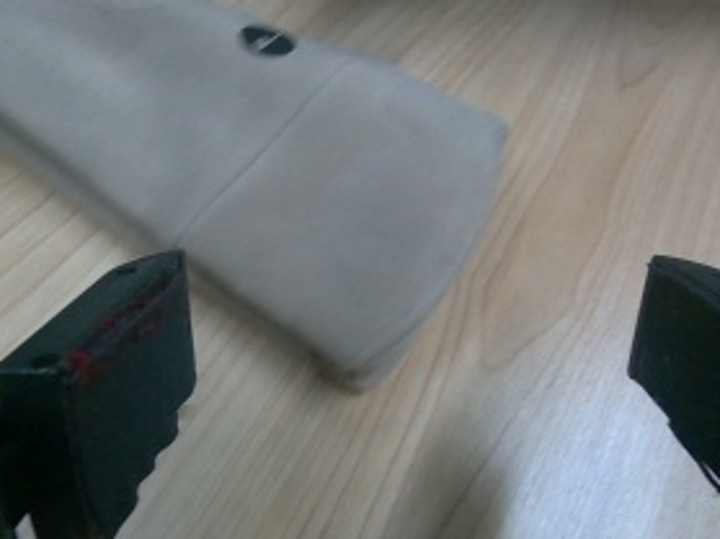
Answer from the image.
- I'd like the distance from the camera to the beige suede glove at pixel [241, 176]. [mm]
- Approximately 140mm.
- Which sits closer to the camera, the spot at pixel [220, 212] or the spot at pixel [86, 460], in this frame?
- Going with the spot at pixel [86, 460].
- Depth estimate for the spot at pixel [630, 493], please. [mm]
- Around 127mm.
